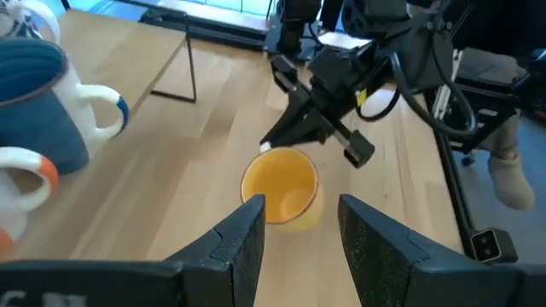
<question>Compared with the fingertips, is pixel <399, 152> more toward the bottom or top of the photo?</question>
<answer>top</answer>
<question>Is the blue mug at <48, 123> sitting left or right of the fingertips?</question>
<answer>left</answer>
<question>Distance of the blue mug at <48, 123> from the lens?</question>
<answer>0.208 m</answer>
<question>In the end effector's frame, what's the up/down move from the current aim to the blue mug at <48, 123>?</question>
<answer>up by 0.008 m</answer>
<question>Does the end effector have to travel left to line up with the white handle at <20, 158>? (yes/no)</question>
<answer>yes</answer>
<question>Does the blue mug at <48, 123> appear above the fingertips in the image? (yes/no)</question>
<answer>yes</answer>
